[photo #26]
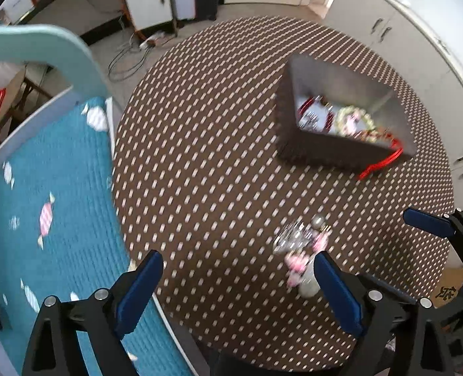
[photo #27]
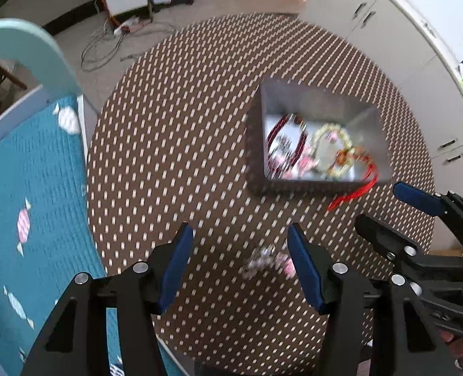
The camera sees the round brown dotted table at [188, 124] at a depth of 21.4 cm.
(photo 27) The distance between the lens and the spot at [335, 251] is 21.2 cm.
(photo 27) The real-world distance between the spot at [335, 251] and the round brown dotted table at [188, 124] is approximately 21.6 cm.
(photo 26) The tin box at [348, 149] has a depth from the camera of 15.8 cm.
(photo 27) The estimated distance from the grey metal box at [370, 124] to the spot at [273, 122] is 11.4 cm.
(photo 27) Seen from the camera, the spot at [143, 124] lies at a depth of 20.9 cm.
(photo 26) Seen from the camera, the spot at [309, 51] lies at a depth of 25.0 cm.
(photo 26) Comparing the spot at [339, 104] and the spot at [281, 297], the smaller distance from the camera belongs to the spot at [281, 297].
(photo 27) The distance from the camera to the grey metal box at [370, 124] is 19.1 cm.
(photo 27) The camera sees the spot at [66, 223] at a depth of 40.6 cm.
